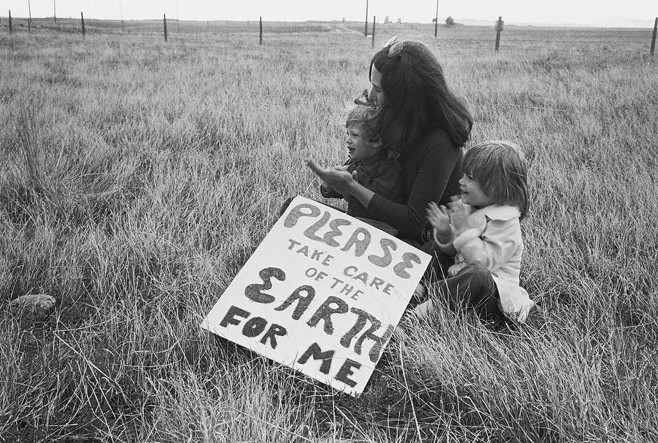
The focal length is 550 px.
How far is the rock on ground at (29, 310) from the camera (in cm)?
220.5
